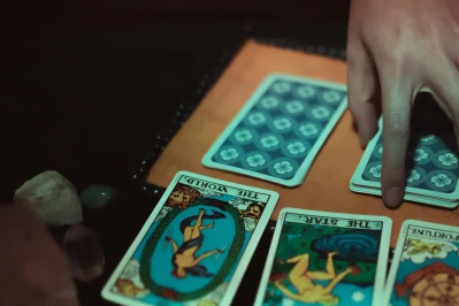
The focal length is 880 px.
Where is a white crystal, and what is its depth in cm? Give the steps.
Pixel: (51, 199)
Endpoints: (24, 183), (82, 216)
Apparent size = √((82 - 24)² + (216 - 183)²) = 67 px
True size ≈ 4.5 cm
Depth = focal length · true size / apparent size = 880 · 4.5 / 67 = 59.1 cm
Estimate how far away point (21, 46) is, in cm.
79.7
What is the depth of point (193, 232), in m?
0.59
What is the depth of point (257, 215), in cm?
60.6
